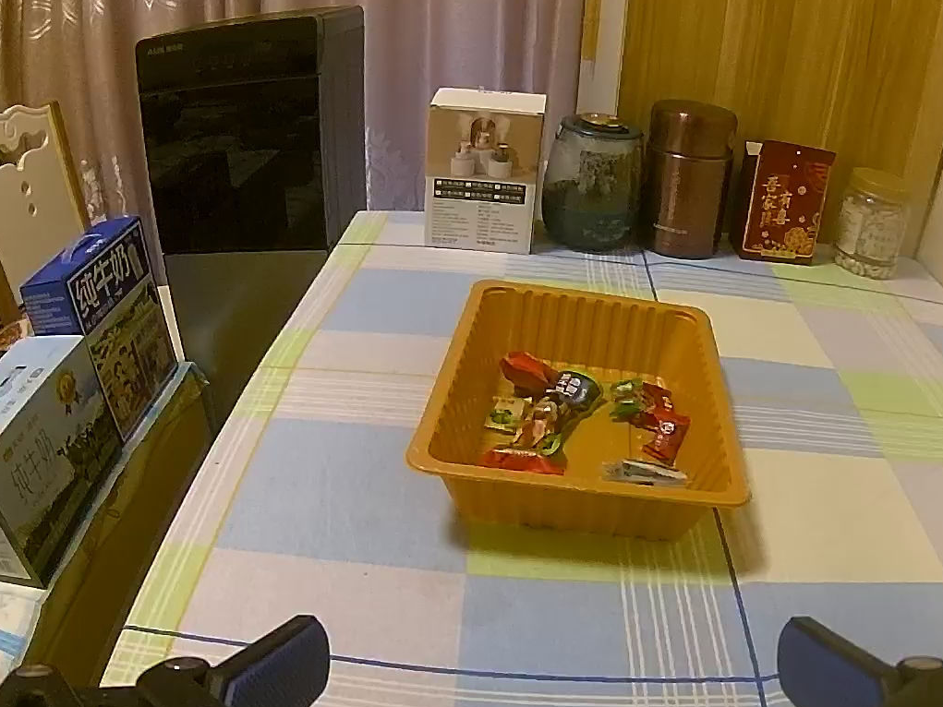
**Question:** Which way should the orange plastic tray at (616, 339) slide to get farther from the centre of the photo, left or right?
**Answer:** Right.

**Question:** After mirroring the image top-to-bottom, is the brown canister on the left or right side?
**Answer:** Right.

**Question:** To get the brown canister out of the picture by the longest sideways route, do I slide it left or right?
**Answer:** Left.

